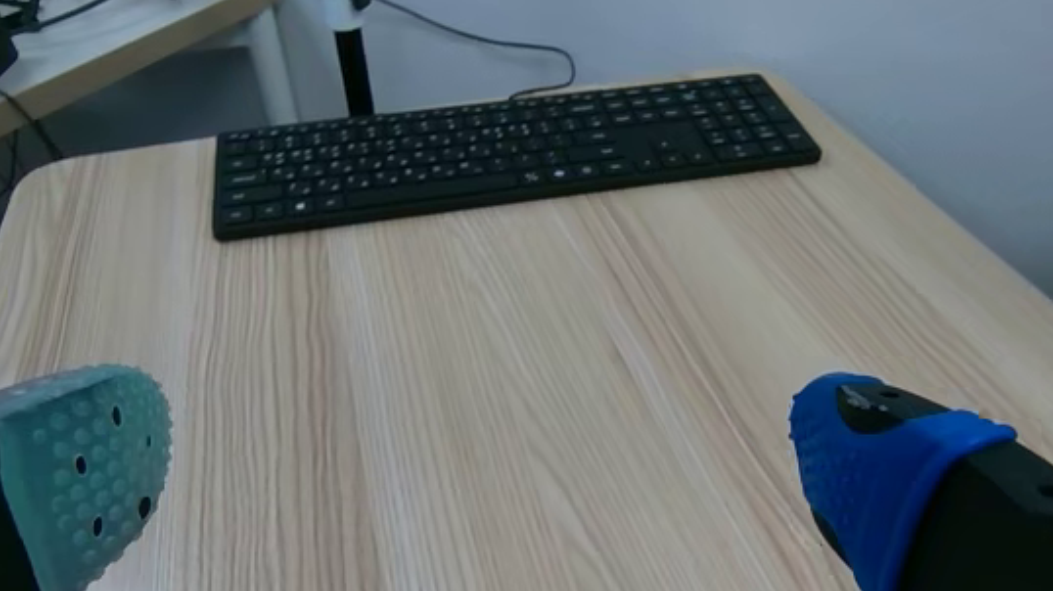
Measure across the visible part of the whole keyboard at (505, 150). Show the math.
Actual span ~ 41.3 cm
Endpoints: (215, 188), (791, 113)
Apparent span = sqrt((791 - 215)**2 + (188 - 113)**2) = 581 px
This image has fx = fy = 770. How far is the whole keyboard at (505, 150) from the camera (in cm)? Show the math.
Distance = focal length * actual span / apparent span = 770 * 41.3 / 581 = 54.7 cm
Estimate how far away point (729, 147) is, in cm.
54.2
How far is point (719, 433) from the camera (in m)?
0.371
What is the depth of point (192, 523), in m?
0.334
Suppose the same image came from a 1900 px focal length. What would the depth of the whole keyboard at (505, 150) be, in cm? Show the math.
Distance = focal length * actual span / apparent span = 1900 * 41.3 / 581 = 135.1 cm
